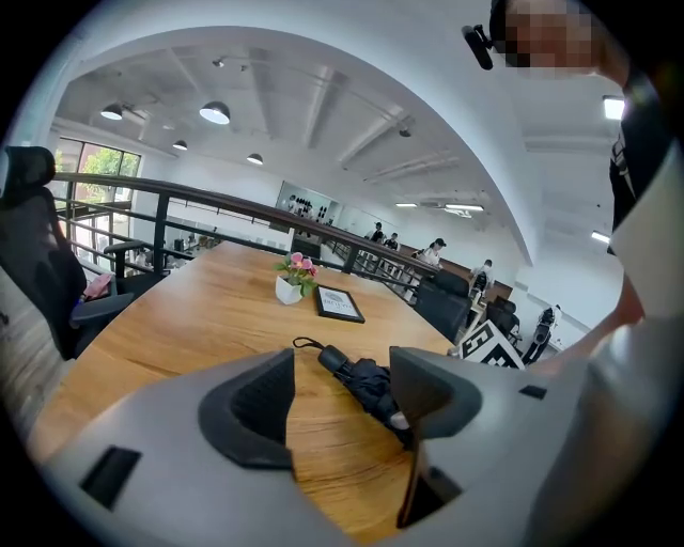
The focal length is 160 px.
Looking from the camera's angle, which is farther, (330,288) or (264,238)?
(264,238)

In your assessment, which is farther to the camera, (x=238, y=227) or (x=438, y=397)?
(x=238, y=227)

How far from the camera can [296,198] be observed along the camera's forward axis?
5.472 meters

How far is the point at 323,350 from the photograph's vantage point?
10.68 inches

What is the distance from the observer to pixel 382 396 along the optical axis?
0.682 ft

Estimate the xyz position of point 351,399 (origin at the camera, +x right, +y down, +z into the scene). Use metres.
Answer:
(0.015, 0.219, 0.233)

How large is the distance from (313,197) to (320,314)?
5899 mm

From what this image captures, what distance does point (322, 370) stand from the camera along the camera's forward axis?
0.275 m

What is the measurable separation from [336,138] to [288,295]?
5170 mm

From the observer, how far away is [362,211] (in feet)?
17.695

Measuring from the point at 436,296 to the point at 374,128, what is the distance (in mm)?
3716

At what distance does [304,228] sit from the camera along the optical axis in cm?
91.3

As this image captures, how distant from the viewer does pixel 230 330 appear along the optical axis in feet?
0.887

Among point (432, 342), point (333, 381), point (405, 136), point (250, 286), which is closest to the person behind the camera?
point (333, 381)

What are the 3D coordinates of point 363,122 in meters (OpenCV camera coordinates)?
(0.485, -3.359, 2.845)

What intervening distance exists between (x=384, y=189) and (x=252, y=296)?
19.855 feet

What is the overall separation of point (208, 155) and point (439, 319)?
7.654 m

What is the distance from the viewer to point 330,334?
15.22 inches

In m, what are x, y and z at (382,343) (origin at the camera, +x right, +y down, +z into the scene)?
(0.112, 0.204, 0.424)

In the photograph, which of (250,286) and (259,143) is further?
(259,143)

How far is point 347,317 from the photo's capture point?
47.5 cm

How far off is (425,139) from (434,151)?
0.377m

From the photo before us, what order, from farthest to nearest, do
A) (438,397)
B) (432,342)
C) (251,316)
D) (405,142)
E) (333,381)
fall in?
(405,142) → (432,342) → (251,316) → (333,381) → (438,397)
